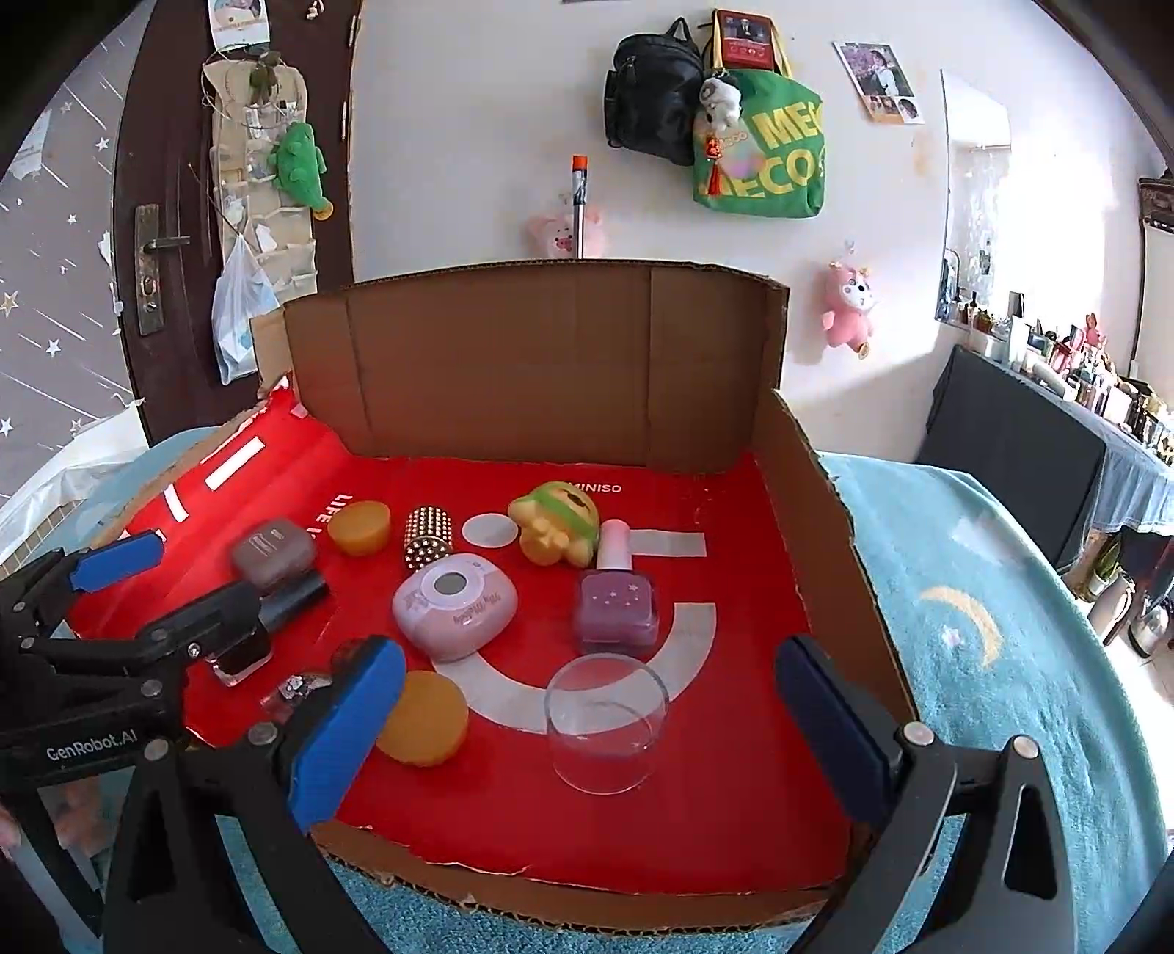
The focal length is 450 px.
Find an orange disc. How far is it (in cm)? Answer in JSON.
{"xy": [425, 726], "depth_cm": 13.1}
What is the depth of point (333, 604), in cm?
19.5
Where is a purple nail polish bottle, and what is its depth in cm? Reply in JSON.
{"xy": [617, 617], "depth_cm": 17.5}
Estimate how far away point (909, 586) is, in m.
0.209
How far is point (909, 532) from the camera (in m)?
0.251
